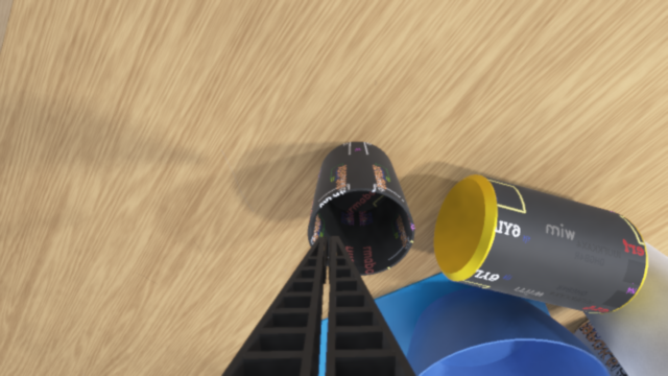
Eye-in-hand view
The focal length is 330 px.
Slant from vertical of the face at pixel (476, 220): 0 deg
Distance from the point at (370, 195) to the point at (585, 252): 0.138 m
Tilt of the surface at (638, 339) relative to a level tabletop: 87 deg
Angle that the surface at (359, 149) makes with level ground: 88 deg
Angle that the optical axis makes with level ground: 62 deg
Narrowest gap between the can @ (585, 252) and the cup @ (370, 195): 0.040 m
